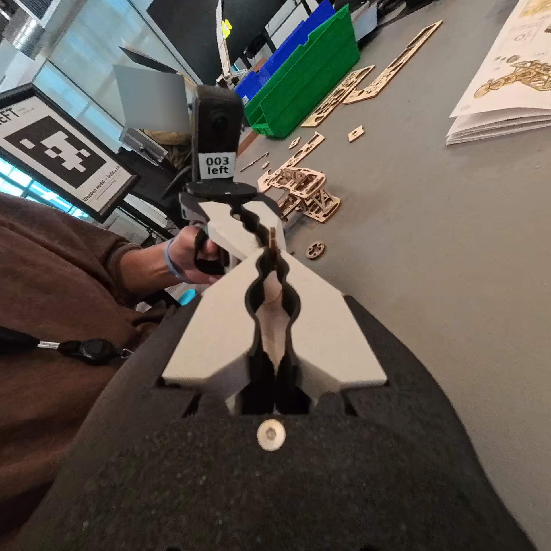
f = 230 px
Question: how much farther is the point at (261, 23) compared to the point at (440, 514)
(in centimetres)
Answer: 295.7 cm

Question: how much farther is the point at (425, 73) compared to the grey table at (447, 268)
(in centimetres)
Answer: 17.2 cm

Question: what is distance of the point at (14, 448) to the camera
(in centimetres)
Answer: 17.6 cm

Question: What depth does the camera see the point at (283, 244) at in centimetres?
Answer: 18.2 cm

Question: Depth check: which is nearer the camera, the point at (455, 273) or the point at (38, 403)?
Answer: The point at (455, 273)

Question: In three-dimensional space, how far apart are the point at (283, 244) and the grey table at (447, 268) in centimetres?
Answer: 12.5 cm

